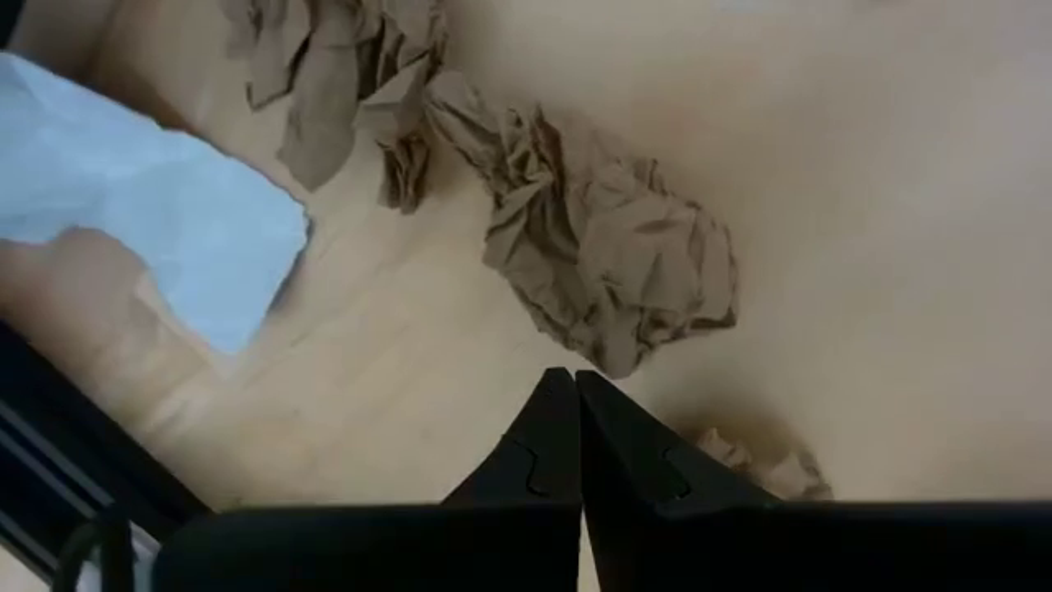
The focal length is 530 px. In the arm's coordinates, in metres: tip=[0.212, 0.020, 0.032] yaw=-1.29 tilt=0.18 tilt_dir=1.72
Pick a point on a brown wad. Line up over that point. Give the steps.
Brown wad: at (600, 262)
Going straight down, the gripper lands at: (593, 324)
Offset right in the picture ~ 0.003 m
Offset up in the picture ~ 0.027 m
Picture right, in the arm's axes = (cos(yaw), sin(yaw)) = (cos(-1.29), sin(-1.29)) = (0.277, -0.961)
Picture up, in the arm's axes = (-sin(yaw), cos(yaw)) = (0.961, 0.277)
Move = offset right * picture right + offset up * picture up = 0.003 * (0.277, -0.961) + 0.027 * (0.961, 0.277) = (0.027, 0.005) m
Target = tip + move = (0.212, 0.020) + (0.027, 0.005) = (0.239, 0.025) m
Length of the move = sqrt(0.027**2 + 0.005**2) = 0.027 m
Lined up before moving (within 0.02 m)? 0.027 >= 0.02, so no
